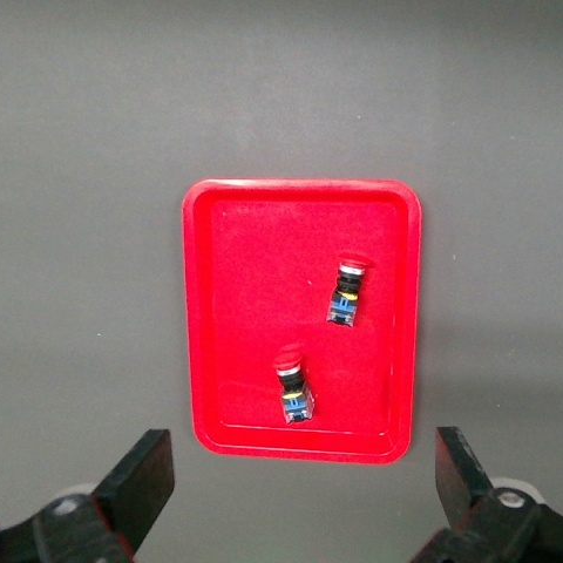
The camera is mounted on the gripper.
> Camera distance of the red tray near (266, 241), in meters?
Roughly 0.536 m
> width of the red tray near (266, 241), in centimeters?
Roughly 26.7 cm
